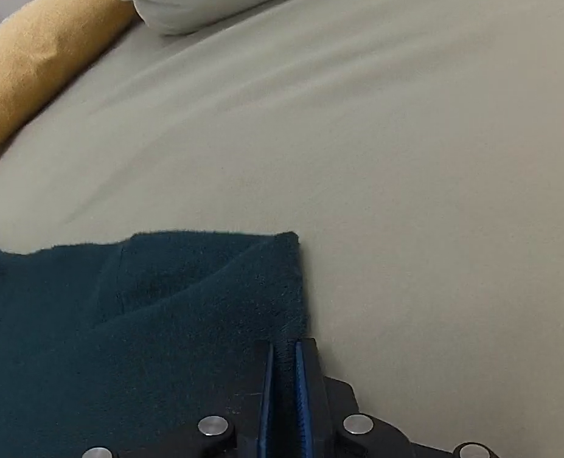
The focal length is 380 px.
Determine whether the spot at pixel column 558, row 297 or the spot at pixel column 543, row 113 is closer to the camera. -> spot at pixel column 558, row 297
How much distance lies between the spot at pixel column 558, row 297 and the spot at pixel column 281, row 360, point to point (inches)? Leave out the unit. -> 3.3
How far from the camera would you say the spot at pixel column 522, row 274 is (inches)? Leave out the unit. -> 3.7
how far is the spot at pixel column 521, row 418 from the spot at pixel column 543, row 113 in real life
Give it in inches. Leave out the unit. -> 4.6
